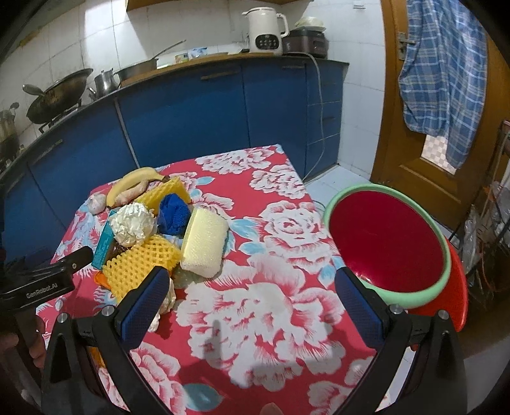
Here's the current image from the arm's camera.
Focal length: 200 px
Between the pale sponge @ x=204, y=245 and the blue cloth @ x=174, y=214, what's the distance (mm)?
57 mm
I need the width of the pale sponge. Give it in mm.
49 mm
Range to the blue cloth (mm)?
227 mm
